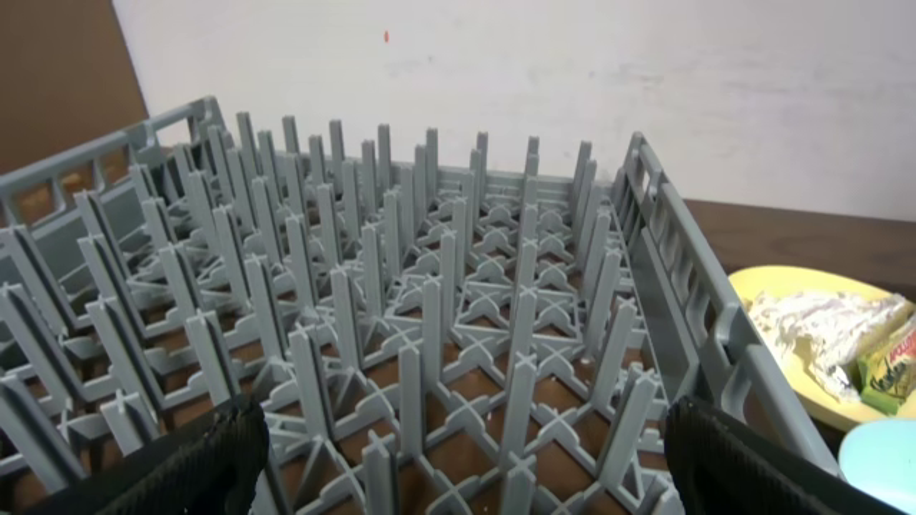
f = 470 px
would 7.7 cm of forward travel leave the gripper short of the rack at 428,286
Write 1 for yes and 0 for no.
1

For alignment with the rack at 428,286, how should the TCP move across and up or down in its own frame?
1.7 cm to the left / 5.4 cm down

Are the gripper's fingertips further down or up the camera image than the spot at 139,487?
up

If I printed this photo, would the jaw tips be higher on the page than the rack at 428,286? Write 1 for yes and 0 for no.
0

